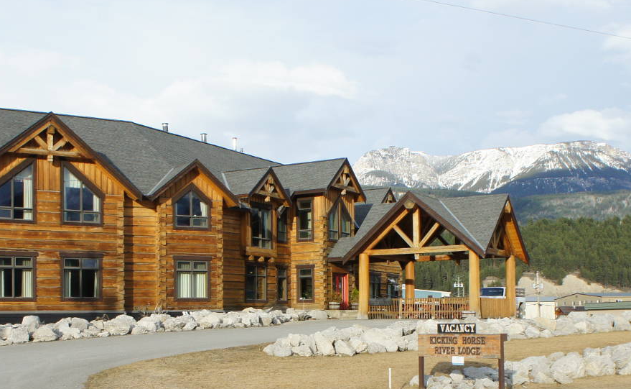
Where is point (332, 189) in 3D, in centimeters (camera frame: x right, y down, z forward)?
(93, -27, 4527)

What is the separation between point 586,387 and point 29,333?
1904cm

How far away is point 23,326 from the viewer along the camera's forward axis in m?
29.7

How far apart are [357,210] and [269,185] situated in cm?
982

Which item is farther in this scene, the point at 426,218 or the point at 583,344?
the point at 426,218

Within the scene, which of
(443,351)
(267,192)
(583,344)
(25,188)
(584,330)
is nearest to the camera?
(443,351)

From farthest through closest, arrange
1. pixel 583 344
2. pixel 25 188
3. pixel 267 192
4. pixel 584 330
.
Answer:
pixel 267 192 > pixel 25 188 > pixel 584 330 > pixel 583 344

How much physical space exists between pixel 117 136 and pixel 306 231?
433 inches

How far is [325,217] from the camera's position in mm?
44712

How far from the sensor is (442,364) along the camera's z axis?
20830 mm

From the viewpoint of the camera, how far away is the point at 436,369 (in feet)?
66.4

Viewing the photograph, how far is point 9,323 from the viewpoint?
33930 mm

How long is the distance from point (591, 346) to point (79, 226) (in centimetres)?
2161

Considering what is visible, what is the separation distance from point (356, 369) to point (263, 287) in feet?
75.0

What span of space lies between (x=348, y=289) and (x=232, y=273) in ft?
27.5

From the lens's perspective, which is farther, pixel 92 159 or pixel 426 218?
pixel 426 218

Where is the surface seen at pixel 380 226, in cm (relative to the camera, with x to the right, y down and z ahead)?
(304, 149, 3959)

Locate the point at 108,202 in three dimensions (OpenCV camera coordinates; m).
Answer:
(-9.02, 0.35, 36.72)

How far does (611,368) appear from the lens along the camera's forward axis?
19229 mm

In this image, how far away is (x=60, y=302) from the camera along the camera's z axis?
35.0 meters

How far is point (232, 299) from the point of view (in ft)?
135

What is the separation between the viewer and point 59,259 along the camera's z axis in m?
35.3

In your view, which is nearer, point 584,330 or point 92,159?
point 584,330
